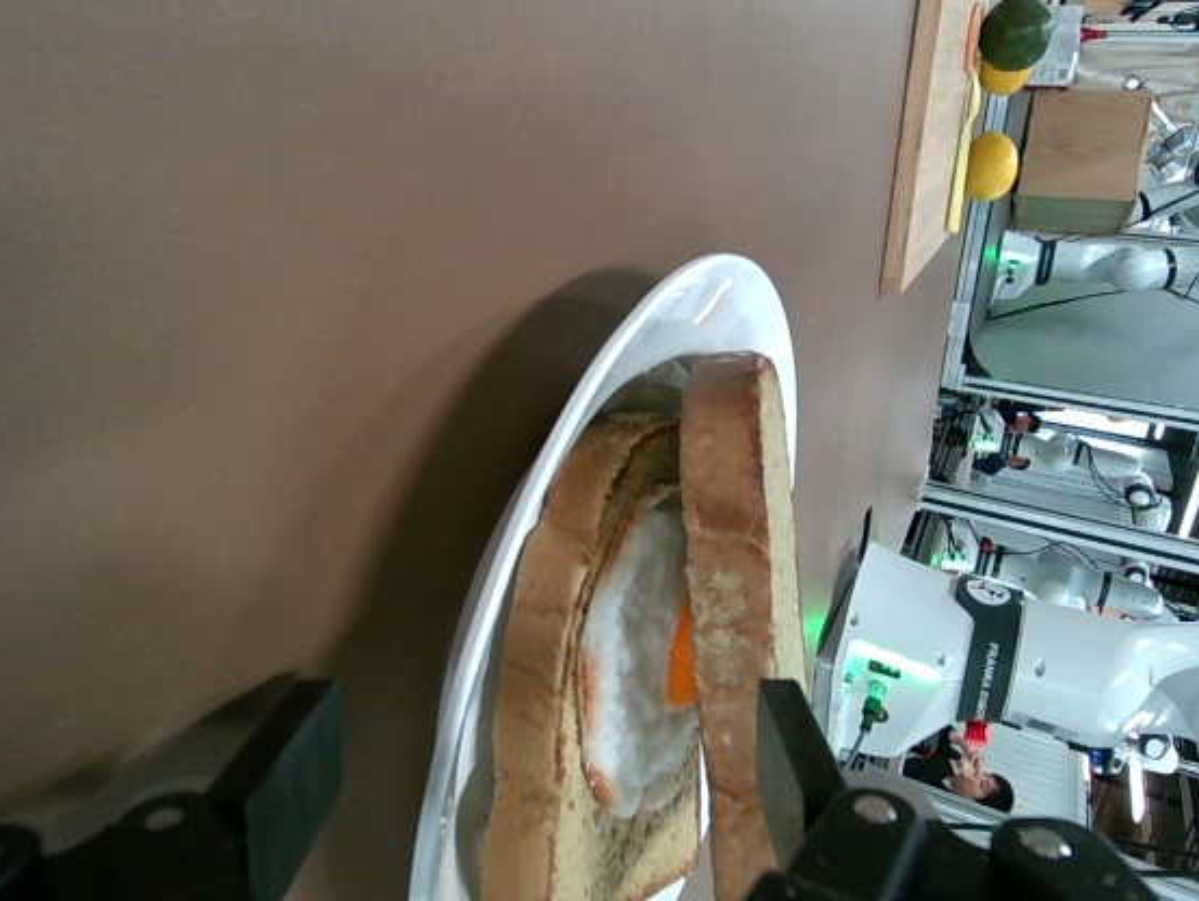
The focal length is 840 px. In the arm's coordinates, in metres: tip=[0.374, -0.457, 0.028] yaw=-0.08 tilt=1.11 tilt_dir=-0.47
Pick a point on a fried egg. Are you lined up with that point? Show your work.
Fried egg: pixel (639, 674)
Spot straight below the gripper: (426, 658)
Offset right in the picture ≈ 0.037 m
Offset up in the picture ≈ -0.021 m
Picture right, in the arm's axes = (cos(yaw), sin(yaw)) = (cos(-0.08), sin(-0.08)) = (0.997, -0.080)
Picture up, in the arm's axes = (-sin(yaw), cos(yaw)) = (0.080, 0.997)
Move = offset right * picture right + offset up * picture up = 0.037 * (0.997, -0.080) + (-0.021) * (0.080, 0.997) = (0.035, -0.024) m
Goal = tip + move = (0.374, -0.457) + (0.035, -0.024) = (0.409, -0.481) m
Length of the move = sqrt(0.035^2 + (-0.024)^2) = 0.042 m
Lined up (within 0.02 m)? 0.042 >= 0.02, so no
